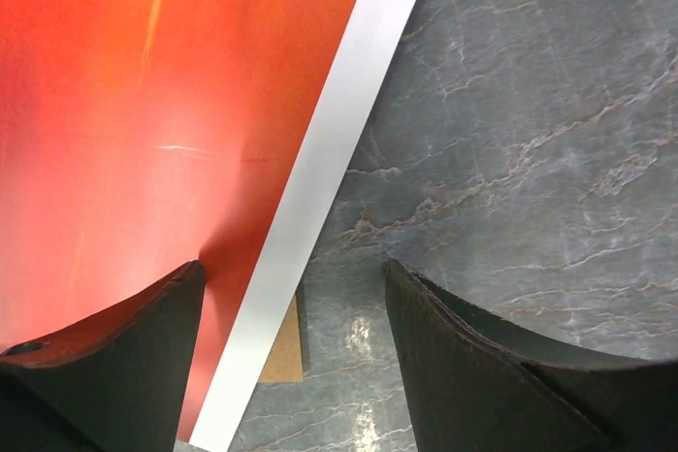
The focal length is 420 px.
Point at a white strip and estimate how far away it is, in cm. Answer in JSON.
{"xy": [382, 6], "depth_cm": 12.9}
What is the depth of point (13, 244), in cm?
16.0
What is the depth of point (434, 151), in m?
0.141
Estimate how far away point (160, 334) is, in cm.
10.2
